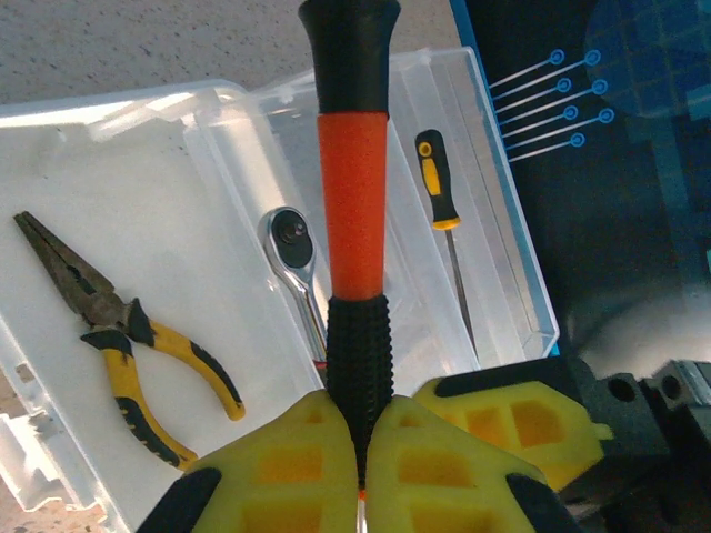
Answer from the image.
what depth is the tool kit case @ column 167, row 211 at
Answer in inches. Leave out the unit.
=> 10.5
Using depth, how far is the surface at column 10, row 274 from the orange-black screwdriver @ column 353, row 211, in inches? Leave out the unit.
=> 8.5
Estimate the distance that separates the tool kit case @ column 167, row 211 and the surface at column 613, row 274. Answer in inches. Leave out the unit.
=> 22.8
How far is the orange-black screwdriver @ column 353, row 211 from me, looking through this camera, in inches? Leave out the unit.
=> 2.8
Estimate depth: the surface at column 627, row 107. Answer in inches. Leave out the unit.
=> 20.7
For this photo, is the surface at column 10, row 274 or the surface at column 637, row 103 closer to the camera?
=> surface at column 10, row 274
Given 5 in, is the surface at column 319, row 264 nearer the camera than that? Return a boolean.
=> false
